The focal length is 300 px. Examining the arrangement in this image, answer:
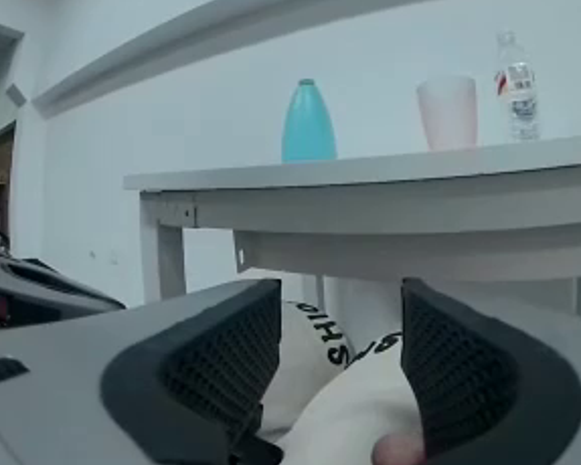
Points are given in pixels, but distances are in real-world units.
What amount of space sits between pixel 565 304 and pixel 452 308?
2.819 feet

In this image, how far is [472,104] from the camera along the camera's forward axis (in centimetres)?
30.7

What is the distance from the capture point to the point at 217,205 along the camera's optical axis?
400mm

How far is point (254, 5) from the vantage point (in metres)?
1.001

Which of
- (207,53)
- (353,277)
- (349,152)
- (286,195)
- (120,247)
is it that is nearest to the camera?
(286,195)

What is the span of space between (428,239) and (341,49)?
83.2 centimetres

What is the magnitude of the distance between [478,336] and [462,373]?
0.017 meters

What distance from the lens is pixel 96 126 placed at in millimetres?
1807

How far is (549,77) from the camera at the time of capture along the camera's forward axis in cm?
57.2

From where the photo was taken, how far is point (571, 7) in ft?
1.569

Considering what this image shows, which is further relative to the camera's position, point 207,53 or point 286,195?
point 207,53

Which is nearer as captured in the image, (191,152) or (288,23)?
(288,23)

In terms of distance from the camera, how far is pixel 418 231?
0.918ft

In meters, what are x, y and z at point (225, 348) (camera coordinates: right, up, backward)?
(-0.019, -0.034, -0.094)

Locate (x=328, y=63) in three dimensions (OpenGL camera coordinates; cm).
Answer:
(11.9, 56.0, -91.3)

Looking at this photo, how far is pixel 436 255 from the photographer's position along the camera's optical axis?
320 millimetres

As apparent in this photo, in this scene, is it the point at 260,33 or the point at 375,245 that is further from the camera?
the point at 260,33

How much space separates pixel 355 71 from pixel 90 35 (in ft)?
6.044

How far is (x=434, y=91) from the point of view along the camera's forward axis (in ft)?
1.057

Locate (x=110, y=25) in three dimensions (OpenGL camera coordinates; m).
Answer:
(-1.121, 1.111, -1.428)

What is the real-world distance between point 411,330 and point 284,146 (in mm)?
352

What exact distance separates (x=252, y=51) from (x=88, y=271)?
1783mm

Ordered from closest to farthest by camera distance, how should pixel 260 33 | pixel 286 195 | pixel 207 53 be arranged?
pixel 286 195, pixel 260 33, pixel 207 53
